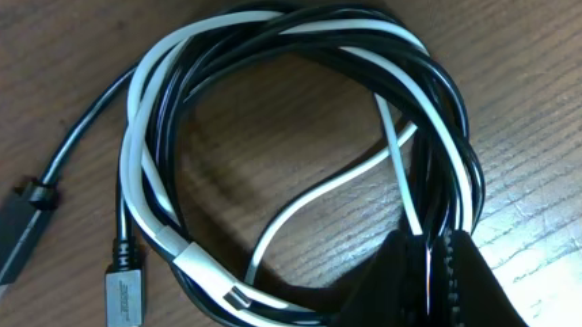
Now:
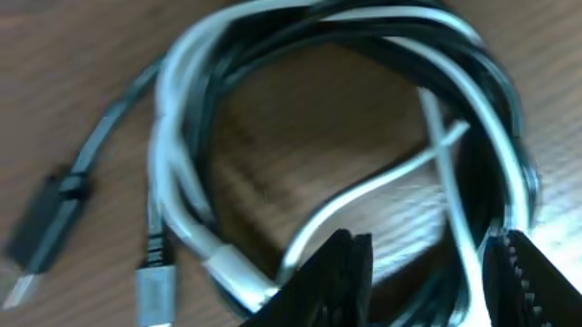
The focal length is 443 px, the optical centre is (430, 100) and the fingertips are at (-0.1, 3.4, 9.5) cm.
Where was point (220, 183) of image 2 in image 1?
[186, 187]
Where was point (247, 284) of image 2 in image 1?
[215, 284]
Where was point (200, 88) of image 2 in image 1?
[164, 100]
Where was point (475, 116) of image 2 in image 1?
[424, 119]
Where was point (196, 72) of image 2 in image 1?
[160, 84]
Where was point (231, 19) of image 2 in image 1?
[193, 34]
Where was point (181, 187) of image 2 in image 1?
[147, 194]
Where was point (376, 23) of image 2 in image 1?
[331, 35]
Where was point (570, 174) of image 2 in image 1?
[514, 168]
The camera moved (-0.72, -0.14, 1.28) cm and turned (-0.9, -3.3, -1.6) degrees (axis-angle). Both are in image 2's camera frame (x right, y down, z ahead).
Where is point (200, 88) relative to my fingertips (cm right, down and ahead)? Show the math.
Same point in image 1: (164, 100)
Lens distortion: small
With the camera's turn undone = (164, 100) rotated by (0.9, 3.3, 1.6) degrees = (198, 86)
Shift in x = 198 - 200 = -2 px, too small to triangulate
Depth by eye ≈ 13.2 cm
Right of the camera = (x - centre x) · depth / focal length = (200 - 430) · 13.2 / 443 = -6.9 cm
Down from the camera = (y - centre y) · depth / focal length = (88 - 100) · 13.2 / 443 = -0.4 cm
From the fingertips = (right, down, depth) - fingertips = (-6.9, -0.4, 13.2) - (-0.1, 3.4, 9.5) = (-6.8, -3.8, 3.7) cm
Between the fingers? no
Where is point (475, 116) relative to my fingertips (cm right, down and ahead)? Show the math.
Same point in image 1: (424, 119)
Lens distortion: small
With the camera's turn undone = (424, 119) rotated by (0.9, 3.3, 1.6) degrees = (449, 112)
Shift in x = 449 - 475 = -26 px
Pixels from centre = 449 - 430 = 19 px
Depth = (focal length · move right - pixels from centre · move ahead) / shift = (443 · (-0.72) - 19 · 1.28) / (-26) = (-318.96 - 24.32) / (-26) = -343.28 / (-26) = 13.2 cm
Right of the camera = (x - centre x) · depth / focal length = (475 - 430) · 13.2 / 443 = 1.3 cm
Down from the camera = (y - centre y) · depth / focal length = (116 - 100) · 13.2 / 443 = 0.5 cm
From the fingertips = (right, down, depth) - fingertips = (1.3, 0.5, 13.2) - (-0.1, 3.4, 9.5) = (1.4, -2.9, 3.7) cm
Between the fingers? no
